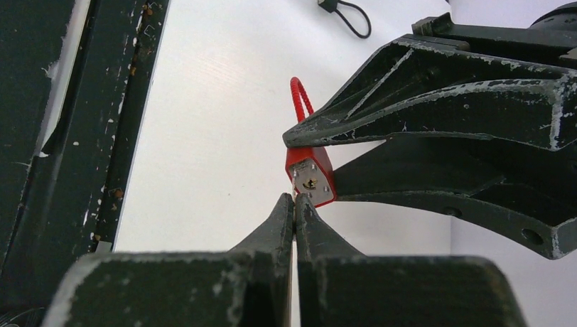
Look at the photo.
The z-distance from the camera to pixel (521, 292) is 60.5 cm.
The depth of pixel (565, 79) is 8.0 cm.
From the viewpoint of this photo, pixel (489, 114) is 9.9 cm away.
